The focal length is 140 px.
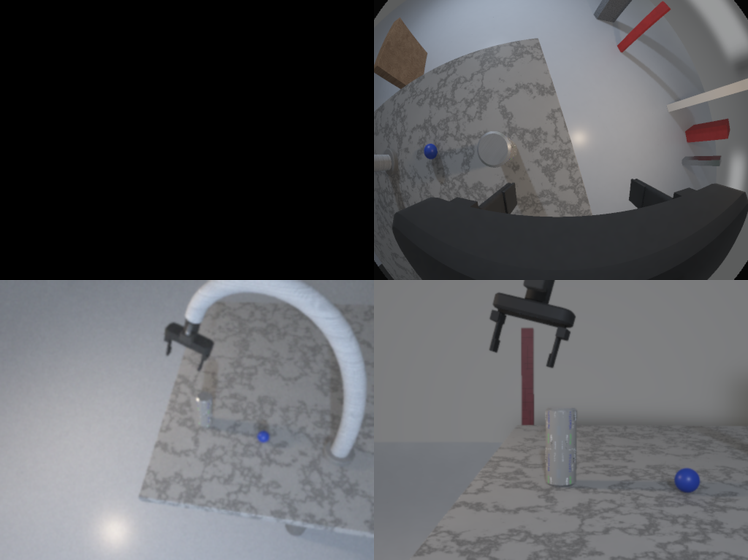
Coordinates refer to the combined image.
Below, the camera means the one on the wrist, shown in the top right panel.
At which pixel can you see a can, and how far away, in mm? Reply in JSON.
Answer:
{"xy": [496, 148], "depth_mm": 180}

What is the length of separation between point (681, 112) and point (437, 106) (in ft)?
8.380

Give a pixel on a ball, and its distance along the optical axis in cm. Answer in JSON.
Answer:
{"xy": [430, 151], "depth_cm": 22.6}

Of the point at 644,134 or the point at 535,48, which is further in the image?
the point at 644,134

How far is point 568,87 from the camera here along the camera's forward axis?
1078 mm

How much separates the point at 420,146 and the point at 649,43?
8.804 feet

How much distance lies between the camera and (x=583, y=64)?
3.726 feet

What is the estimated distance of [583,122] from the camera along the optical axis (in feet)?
3.556

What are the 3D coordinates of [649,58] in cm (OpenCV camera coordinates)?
(125.8, -116.5, 143.6)

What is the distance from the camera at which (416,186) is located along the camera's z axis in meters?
0.227

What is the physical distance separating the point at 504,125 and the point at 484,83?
13.2cm

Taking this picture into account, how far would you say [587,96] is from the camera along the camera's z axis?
111.2cm

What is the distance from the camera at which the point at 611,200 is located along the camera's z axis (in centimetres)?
109.8

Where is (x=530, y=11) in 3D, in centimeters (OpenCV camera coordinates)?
(-34.2, -144.6, 106.0)

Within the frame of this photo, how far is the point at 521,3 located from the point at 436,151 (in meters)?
1.881

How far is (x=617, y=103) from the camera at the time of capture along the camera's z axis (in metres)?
1.187

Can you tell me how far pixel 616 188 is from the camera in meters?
1.118

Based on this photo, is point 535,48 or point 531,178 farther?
point 535,48

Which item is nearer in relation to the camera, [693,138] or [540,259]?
[540,259]
